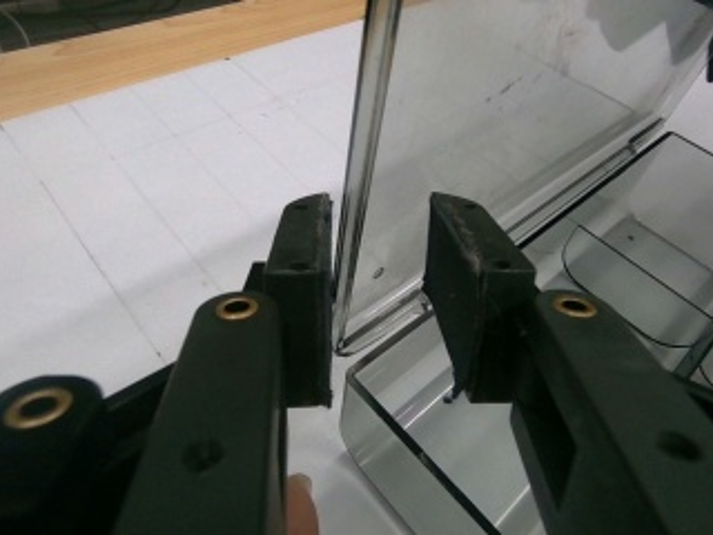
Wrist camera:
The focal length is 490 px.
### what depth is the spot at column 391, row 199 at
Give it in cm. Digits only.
9.8

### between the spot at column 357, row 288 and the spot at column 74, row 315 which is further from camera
spot at column 74, row 315

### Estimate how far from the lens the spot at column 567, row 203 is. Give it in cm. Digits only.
16.7

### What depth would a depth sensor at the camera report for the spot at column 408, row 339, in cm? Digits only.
12.2

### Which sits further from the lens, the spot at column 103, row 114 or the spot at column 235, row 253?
spot at column 103, row 114

